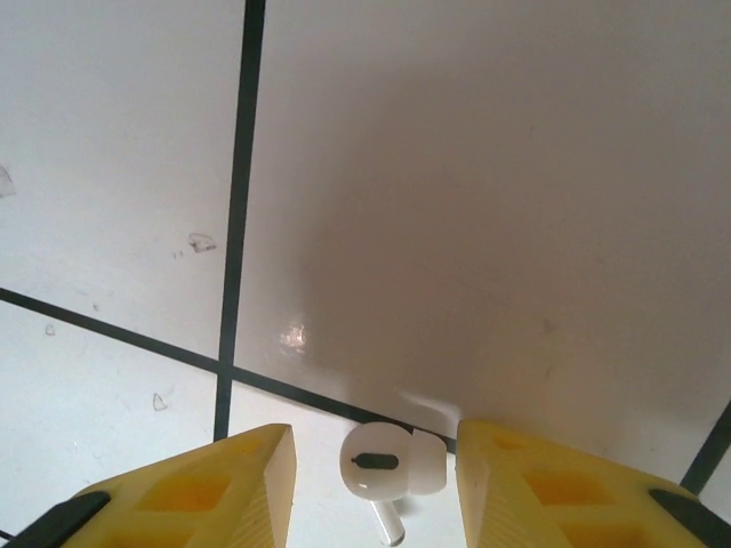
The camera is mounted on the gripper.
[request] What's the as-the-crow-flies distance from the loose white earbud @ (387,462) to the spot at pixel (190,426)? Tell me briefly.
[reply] Somewhere around 5.7cm.
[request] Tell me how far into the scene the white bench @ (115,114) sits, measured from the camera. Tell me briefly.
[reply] Around 9.2cm.
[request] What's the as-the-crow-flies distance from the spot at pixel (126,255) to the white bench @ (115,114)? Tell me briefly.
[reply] Around 3.1cm.
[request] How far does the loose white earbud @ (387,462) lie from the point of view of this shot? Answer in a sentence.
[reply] The depth is 8.8cm.
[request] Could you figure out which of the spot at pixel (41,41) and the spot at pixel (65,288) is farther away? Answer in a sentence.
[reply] I'd go with the spot at pixel (65,288).
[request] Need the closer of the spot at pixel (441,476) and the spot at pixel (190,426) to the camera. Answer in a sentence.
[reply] The spot at pixel (441,476) is in front.
